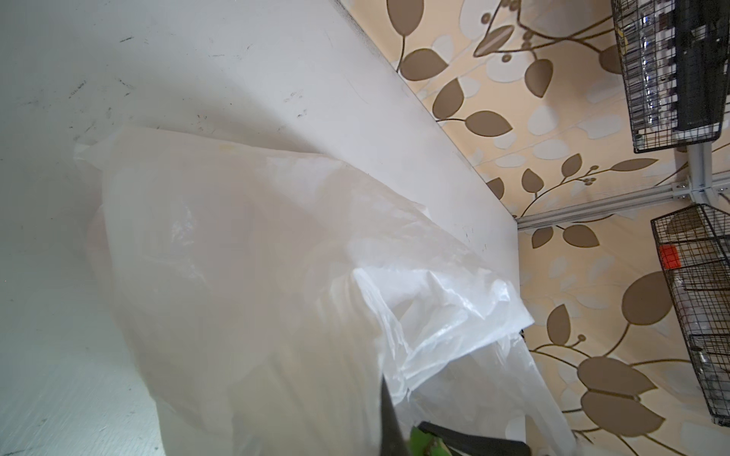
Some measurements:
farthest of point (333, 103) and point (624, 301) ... point (624, 301)
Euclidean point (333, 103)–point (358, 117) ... 5cm
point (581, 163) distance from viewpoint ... 67cm
